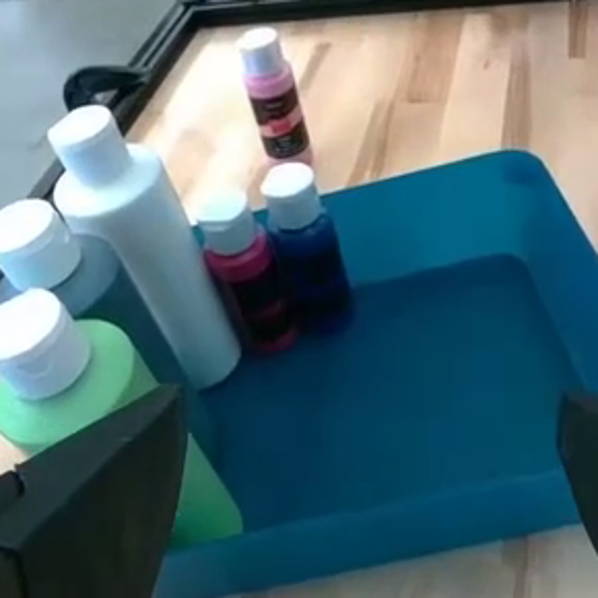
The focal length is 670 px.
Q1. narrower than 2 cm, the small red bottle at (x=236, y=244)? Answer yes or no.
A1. No.

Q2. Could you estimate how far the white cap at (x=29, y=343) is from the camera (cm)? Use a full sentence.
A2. From the viewpoint of this photo, the white cap at (x=29, y=343) is 19.2 cm away.

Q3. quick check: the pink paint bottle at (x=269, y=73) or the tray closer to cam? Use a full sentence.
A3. Between the pink paint bottle at (x=269, y=73) and the tray, the lens is nearest to the tray.

